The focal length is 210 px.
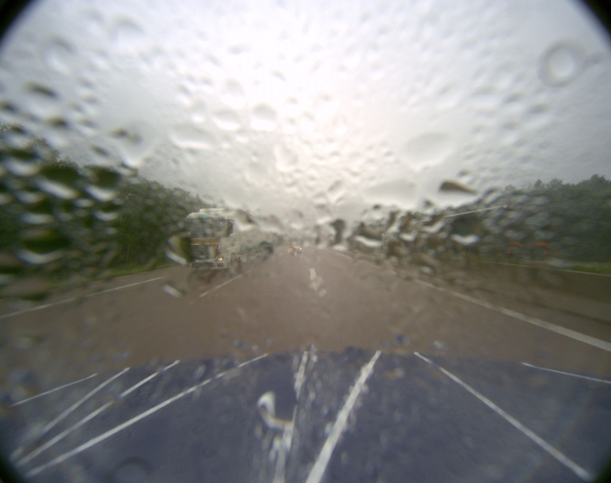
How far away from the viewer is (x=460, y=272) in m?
7.14

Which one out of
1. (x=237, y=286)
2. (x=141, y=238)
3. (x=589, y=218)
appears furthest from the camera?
(x=141, y=238)

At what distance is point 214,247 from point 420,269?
410 inches

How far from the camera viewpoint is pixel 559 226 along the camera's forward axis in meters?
11.3

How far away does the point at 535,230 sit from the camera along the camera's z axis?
1208 centimetres

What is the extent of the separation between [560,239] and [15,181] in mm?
41215

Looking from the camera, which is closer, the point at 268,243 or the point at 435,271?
the point at 435,271

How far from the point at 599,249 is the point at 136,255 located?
155 ft

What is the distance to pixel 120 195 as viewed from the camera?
31840mm

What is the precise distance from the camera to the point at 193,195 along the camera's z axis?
156 ft

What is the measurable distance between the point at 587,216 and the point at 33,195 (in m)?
42.1

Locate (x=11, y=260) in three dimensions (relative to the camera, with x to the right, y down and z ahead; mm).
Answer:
(-27885, 1526, 20278)

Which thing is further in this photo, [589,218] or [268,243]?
[268,243]

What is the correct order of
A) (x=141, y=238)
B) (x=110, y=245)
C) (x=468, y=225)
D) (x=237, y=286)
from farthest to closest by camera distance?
(x=141, y=238) → (x=110, y=245) → (x=468, y=225) → (x=237, y=286)

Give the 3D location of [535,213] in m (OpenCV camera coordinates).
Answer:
(12.89, -1.73, 12.07)

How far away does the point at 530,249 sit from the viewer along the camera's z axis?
12320 mm

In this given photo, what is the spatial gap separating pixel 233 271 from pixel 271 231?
15866 mm

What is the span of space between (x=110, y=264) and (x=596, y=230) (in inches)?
1688

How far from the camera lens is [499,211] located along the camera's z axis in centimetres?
1428

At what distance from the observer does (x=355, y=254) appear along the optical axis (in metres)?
21.9

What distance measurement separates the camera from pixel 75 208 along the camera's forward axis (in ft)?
87.3

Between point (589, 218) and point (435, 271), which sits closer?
point (435, 271)

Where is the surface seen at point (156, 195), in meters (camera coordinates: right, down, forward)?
(-25.21, -8.09, 36.11)
